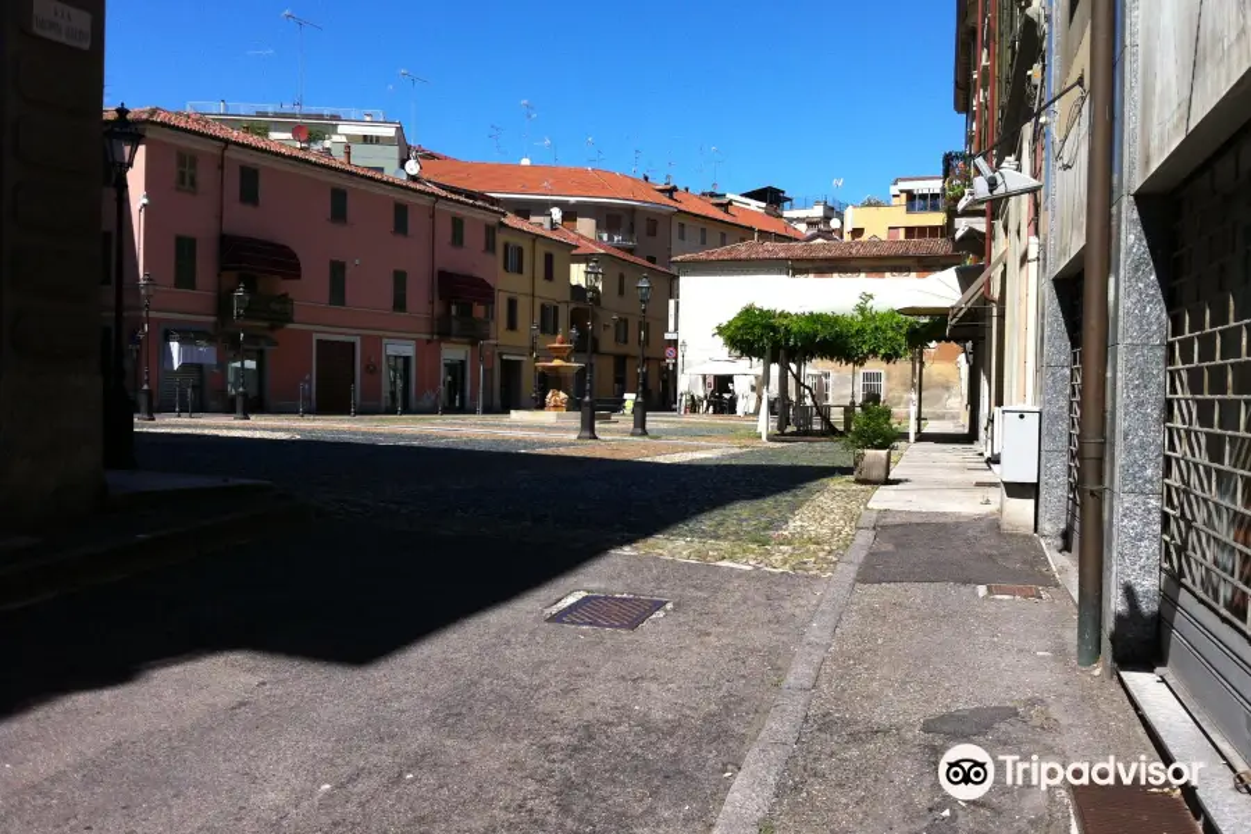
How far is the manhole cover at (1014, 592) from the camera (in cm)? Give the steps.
Edge pixels: (985, 590), (1042, 592)
Actual span: about 35.0 cm
Span in the image = sqrt((1042 - 985)^2 + (592 - 590)^2) = 57 px
Focal length: about 1100 px
Depth = focal length * actual span / span in the image = 1100 * 35.0 / 57 = 675.4 cm
